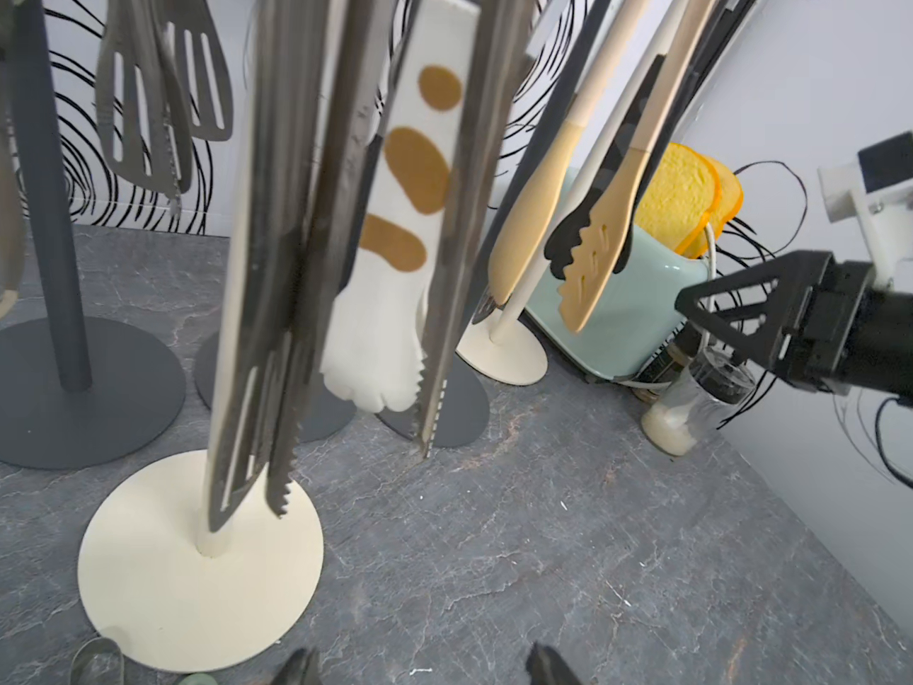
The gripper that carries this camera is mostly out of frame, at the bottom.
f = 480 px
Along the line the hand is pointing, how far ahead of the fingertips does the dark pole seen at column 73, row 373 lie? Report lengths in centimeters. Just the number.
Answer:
23.5
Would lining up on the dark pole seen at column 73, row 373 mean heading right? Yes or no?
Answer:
no
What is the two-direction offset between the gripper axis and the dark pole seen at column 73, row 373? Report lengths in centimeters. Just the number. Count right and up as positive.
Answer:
(-23.8, -4.7)
